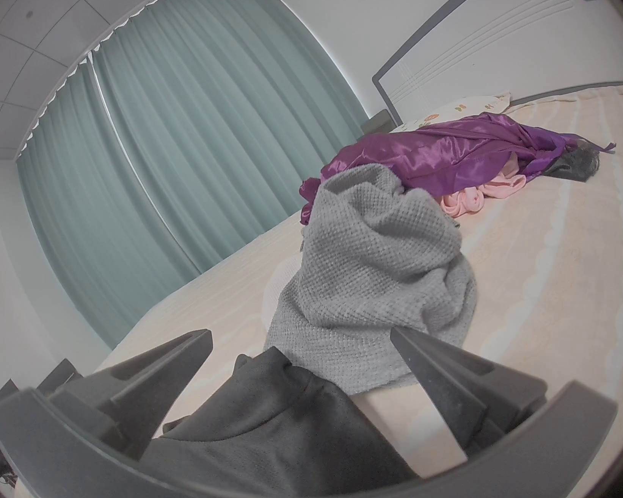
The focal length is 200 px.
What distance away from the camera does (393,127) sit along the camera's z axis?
3.583 ft

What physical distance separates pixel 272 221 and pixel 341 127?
2.881 feet

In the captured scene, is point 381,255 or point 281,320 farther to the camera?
point 281,320

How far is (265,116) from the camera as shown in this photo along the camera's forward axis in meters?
1.141

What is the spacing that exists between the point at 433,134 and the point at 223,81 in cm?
145.7

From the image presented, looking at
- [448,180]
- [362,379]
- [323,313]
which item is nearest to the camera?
[362,379]

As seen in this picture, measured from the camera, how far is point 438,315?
96 millimetres

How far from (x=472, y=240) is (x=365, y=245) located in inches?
5.49

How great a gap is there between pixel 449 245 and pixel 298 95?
151.7cm

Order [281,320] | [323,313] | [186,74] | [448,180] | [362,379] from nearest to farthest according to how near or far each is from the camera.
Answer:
[362,379]
[323,313]
[281,320]
[448,180]
[186,74]

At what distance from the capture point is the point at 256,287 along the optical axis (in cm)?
38.2

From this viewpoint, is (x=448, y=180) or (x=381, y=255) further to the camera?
(x=448, y=180)

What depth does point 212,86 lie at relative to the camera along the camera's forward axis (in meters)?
0.981

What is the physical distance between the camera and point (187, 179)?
114.1cm

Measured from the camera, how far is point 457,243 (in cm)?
10.8

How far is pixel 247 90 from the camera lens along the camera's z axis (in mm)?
1052

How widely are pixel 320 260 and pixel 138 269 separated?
1.818m

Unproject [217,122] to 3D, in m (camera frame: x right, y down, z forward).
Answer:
(-0.622, -0.848, 1.073)

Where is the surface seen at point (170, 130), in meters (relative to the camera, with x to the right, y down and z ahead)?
(-0.968, -0.807, 1.006)

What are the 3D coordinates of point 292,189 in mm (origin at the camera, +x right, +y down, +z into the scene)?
(-132, -413, 1320)

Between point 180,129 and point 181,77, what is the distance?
40.5 centimetres

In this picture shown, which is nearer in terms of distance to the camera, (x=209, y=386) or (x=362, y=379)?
(x=362, y=379)

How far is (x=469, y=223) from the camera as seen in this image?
0.190 metres
